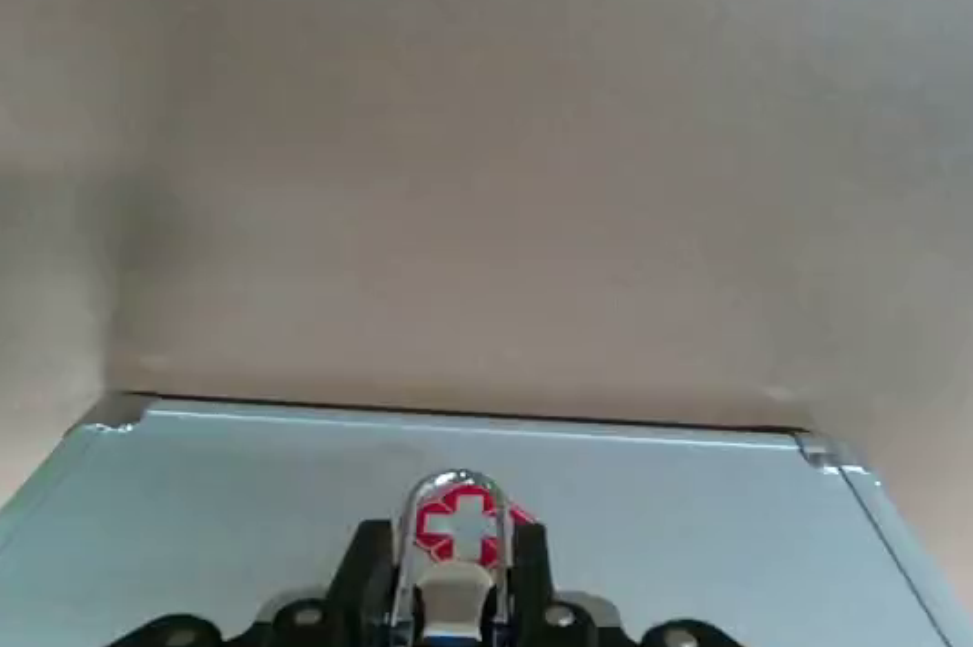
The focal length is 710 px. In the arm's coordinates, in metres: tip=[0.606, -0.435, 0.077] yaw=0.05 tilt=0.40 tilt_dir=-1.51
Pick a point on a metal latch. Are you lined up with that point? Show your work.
Metal latch: pixel (448, 611)
Going straight down, the gripper lands at: (455, 560)
Gap right in the picture: about -0.001 m
Gap up in the picture: about -0.002 m
Picture right, in the arm's axes = (cos(yaw), sin(yaw)) = (cos(0.05), sin(0.05)) = (0.999, 0.050)
Picture up, in the arm's axes = (-sin(yaw), cos(yaw)) = (-0.050, 0.999)
Move = gap right * picture right + gap up * picture up = -0.001 * (0.999, 0.050) + (-0.002) * (-0.050, 0.999) = (-0.001, -0.002) m
New position = tip + move = (0.606, -0.435) + (-0.001, -0.002) = (0.605, -0.437) m
Length of the move = sqrt((-0.001)^2 + (-0.002)^2) = 0.002 m
Lined up (within 0.02 m)? 0.002 < 0.02, so yes
